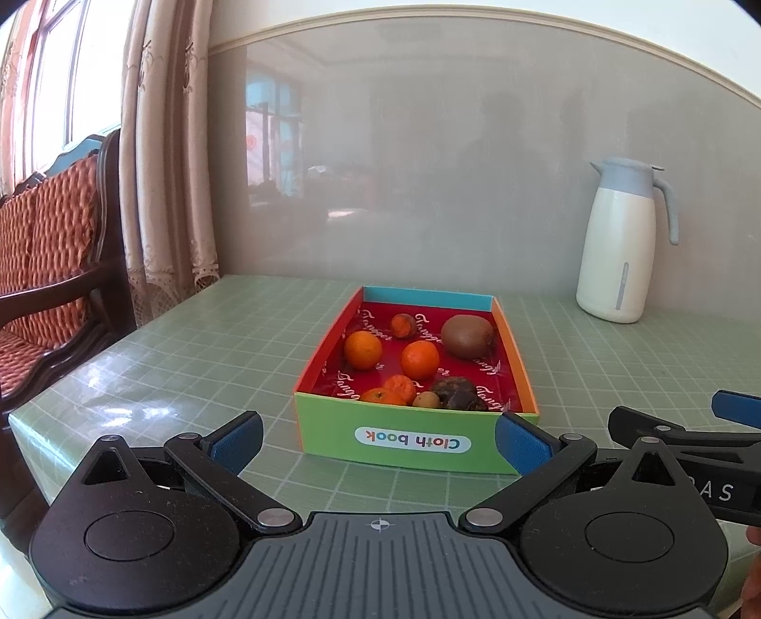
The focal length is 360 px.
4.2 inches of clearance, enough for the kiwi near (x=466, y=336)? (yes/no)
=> Yes.
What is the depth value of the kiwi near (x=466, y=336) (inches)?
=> 14.4 inches.
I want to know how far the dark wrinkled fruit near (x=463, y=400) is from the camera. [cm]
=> 26.0 centimetres.
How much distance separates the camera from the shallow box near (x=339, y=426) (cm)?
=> 23.0 centimetres.
